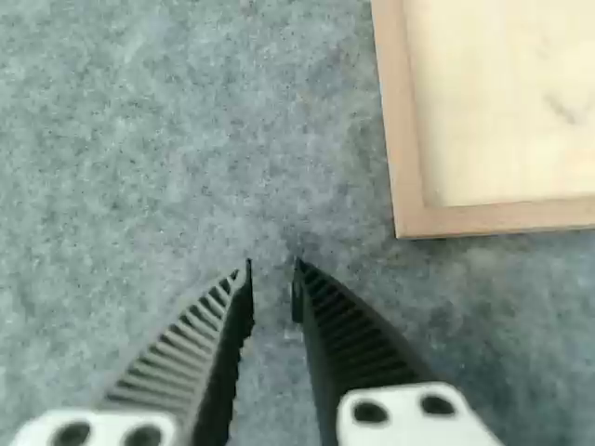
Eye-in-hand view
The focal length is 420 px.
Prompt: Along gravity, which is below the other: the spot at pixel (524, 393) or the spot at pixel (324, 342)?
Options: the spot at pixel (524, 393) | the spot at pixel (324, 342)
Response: the spot at pixel (524, 393)

